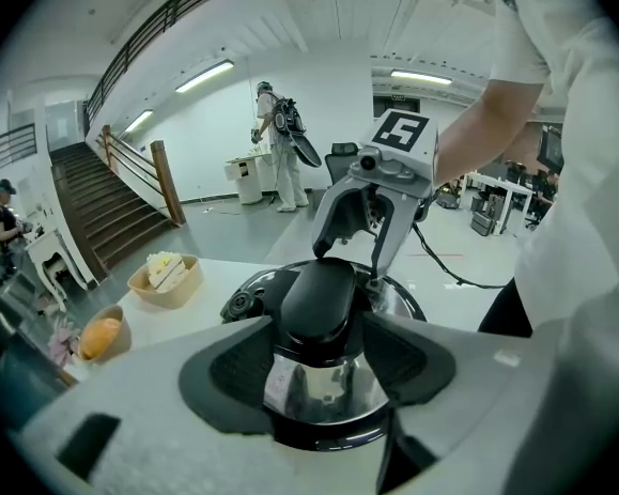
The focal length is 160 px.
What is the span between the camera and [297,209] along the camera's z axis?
2189 mm

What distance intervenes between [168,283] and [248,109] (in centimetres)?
317.9

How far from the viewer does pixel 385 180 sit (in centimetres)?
16.7

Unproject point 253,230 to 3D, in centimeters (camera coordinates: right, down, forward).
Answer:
(-63.2, -19.2, 177.3)

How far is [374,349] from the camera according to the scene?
0.264ft

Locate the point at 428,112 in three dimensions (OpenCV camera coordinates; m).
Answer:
(3.159, -3.560, 2.856)

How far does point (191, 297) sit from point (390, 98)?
16.815ft

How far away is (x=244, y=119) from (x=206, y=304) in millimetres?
3207

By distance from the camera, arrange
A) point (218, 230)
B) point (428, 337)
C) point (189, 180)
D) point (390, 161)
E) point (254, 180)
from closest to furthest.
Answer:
point (428, 337) → point (390, 161) → point (218, 230) → point (254, 180) → point (189, 180)

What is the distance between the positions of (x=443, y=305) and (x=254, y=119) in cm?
348.9

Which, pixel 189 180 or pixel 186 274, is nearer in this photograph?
pixel 186 274

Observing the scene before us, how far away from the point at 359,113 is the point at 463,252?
2.37 meters

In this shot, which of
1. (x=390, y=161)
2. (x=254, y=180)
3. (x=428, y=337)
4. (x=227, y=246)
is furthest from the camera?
(x=254, y=180)

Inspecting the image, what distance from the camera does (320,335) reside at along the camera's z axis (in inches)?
4.08

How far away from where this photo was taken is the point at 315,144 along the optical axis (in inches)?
90.59

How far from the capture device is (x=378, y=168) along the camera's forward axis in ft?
0.55

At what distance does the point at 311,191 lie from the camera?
2732 mm

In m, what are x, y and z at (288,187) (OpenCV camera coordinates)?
(-0.278, -0.772, 1.986)

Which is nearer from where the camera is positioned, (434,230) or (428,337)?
(428,337)

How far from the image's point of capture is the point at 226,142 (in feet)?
8.22

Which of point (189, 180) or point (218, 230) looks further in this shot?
point (189, 180)

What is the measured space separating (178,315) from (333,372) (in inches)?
10.36

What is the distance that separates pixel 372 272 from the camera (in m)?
0.14
